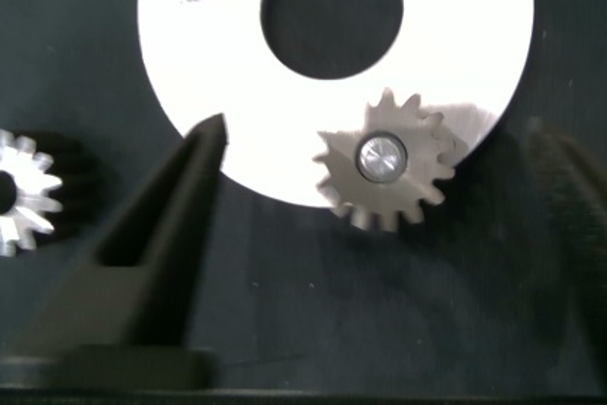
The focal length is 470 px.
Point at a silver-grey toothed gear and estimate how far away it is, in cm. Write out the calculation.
Location: (382, 158)
Edge pixels: (332, 203), (439, 131)
Size in the image = √((439 - 332)² + (203 - 131)²) = 129 px
Physical size ≈ 3.6 cm
Distance = focal length · physical size / size in the image = 470 · 3.6 / 129 = 13.1 cm
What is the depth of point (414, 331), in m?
0.17
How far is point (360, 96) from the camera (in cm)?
16.3
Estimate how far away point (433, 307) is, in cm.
16.8
